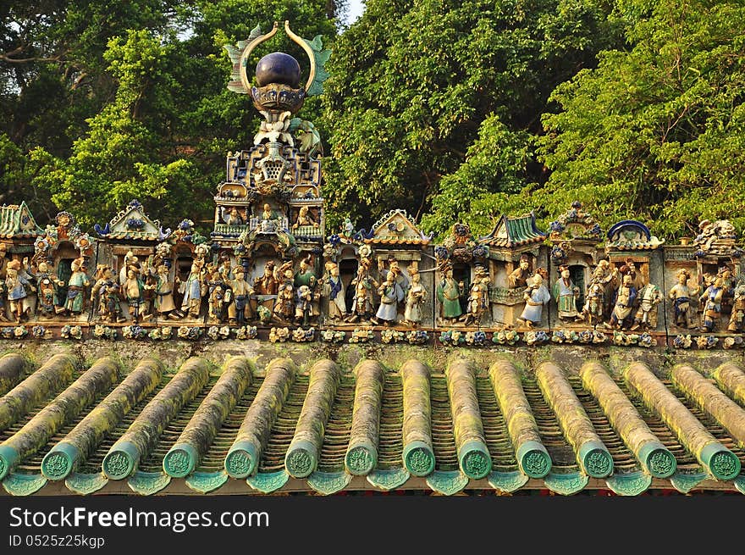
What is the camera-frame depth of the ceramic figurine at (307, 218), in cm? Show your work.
Edges: (293, 224), (319, 224)
Physical size across the view ≈ 31.0 cm
Size in the image = 319 - 293 = 26 px
Focal length ≈ 940 px
Distance from the camera = focal length * physical size / size in the image = 940 * 31.0 / 26 = 1120.8 cm
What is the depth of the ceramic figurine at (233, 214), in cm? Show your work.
Edges: (221, 215), (245, 215)
Physical size across the view ≈ 29.5 cm
Size in the image = 245 - 221 = 24 px
Distance from the camera = focal length * physical size / size in the image = 940 * 29.5 / 24 = 1155.4 cm
